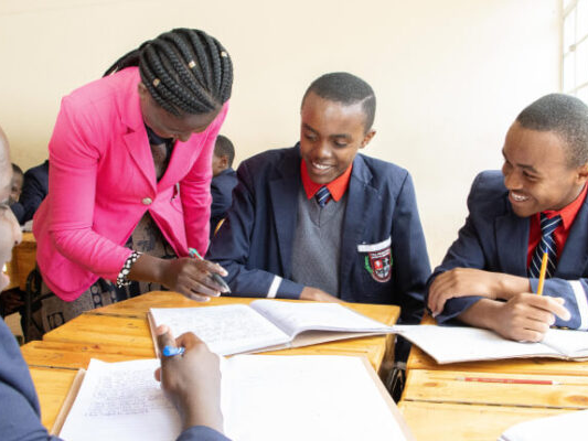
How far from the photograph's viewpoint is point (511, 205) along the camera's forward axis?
141cm

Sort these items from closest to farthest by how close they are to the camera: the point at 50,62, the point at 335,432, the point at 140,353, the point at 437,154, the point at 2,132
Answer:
the point at 2,132 → the point at 335,432 → the point at 140,353 → the point at 437,154 → the point at 50,62

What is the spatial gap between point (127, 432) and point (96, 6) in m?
3.74

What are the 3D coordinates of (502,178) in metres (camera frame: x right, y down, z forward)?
(0.59, -0.12, 1.49)

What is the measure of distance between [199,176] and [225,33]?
215 centimetres

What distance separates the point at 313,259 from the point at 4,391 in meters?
1.26

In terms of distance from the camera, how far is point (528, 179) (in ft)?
4.26

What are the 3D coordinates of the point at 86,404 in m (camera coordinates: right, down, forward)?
(-0.30, 0.27, 0.78)

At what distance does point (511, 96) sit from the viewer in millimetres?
3124

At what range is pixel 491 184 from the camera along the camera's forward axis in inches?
58.4

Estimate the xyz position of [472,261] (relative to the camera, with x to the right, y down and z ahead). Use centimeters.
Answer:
(49, 11, 144)

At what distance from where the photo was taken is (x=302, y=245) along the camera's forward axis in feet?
5.58

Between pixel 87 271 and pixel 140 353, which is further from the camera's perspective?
pixel 87 271

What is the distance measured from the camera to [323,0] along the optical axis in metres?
3.36

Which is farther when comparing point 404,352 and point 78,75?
point 78,75

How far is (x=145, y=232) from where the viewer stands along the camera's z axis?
1622mm

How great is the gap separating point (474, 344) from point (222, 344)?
0.48 meters

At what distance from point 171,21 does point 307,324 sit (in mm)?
3162

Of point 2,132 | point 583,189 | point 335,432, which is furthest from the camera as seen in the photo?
point 583,189

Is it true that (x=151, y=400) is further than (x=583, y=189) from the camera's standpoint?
No

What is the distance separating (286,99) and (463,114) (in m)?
1.15

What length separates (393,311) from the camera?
132cm

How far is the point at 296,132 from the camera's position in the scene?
11.6 ft
